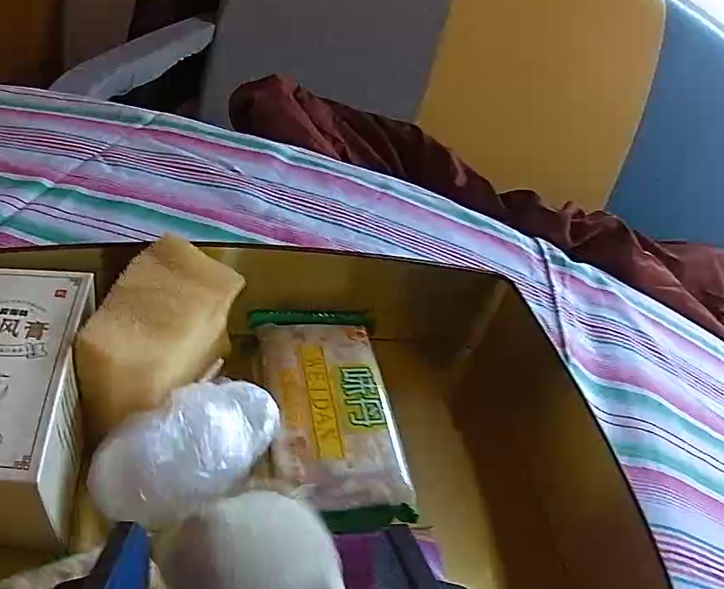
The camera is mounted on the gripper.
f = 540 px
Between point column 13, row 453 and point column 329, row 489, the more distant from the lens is point column 329, row 489.
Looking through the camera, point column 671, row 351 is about 393 mm away.
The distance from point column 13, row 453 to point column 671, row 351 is 449 mm.
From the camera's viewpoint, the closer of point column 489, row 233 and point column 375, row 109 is point column 489, row 233.
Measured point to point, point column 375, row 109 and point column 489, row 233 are 553 mm apart.
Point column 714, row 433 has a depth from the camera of 331 mm.
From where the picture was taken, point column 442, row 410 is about 253 mm away.
